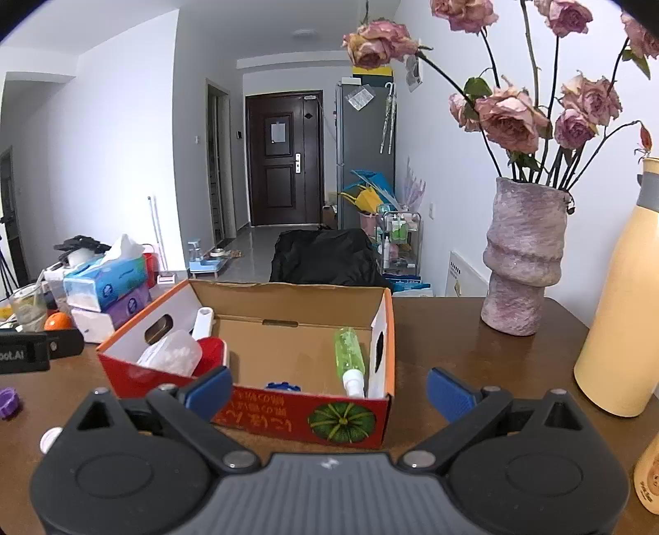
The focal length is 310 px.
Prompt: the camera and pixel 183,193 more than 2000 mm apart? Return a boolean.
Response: true

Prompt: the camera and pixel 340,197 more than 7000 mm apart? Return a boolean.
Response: false

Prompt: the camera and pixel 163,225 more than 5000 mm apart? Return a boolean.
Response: false

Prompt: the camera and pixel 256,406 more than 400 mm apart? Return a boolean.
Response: false

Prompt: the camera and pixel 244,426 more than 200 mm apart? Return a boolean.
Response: true

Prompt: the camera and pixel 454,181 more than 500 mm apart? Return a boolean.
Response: true

